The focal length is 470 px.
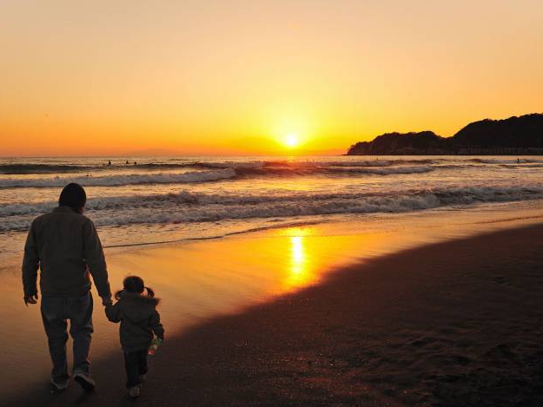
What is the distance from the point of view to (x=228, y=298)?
21.5 feet

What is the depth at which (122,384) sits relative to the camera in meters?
4.05

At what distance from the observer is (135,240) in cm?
1163

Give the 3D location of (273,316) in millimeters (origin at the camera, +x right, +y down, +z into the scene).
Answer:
(19, 1373, 5756)

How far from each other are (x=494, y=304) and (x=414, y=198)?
579 inches

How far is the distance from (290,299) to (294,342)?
162 centimetres

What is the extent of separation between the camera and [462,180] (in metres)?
35.3

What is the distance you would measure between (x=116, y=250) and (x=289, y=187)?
19.1m

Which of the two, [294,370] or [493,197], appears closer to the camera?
[294,370]

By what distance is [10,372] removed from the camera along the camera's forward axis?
4247 millimetres

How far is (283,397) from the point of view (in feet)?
12.0

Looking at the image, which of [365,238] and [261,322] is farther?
[365,238]

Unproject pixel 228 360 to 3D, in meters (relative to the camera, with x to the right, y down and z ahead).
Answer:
(-0.41, 1.48, 4.44)

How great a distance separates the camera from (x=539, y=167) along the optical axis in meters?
54.4

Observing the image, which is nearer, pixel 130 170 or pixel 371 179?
pixel 371 179

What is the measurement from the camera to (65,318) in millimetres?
4043

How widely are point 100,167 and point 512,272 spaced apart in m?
51.7

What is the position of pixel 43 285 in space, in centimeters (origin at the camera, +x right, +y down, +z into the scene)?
(-194, 71, 396)

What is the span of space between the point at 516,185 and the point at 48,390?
28498mm

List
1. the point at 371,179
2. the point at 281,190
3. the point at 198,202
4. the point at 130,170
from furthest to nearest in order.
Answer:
the point at 130,170, the point at 371,179, the point at 281,190, the point at 198,202

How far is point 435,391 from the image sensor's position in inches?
144

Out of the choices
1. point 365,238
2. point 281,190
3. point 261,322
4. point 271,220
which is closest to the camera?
point 261,322

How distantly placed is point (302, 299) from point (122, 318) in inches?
120
